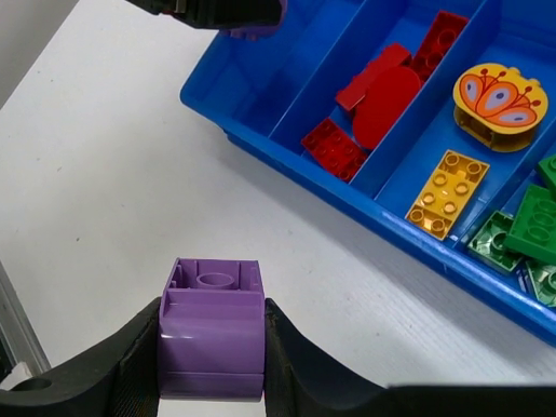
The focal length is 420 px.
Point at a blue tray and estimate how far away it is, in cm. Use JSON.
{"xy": [267, 90], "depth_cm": 42.3}
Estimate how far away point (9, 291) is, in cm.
56.1
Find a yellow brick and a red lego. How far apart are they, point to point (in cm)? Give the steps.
Yellow brick: at (459, 174), depth ~ 31.3 cm
Red lego: at (394, 55), depth ~ 33.3 cm
Difference in the image plane ~ 10.7 cm
Depth difference = 33.3 - 31.3 = 2.0 cm
Distance = sqrt(difference in the image plane**2 + depth difference**2) = sqrt(10.7**2 + 2.0**2) = 10.9 cm
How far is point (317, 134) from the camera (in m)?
0.36
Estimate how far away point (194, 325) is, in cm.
12.3
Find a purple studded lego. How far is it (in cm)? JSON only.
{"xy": [212, 344], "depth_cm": 12.2}
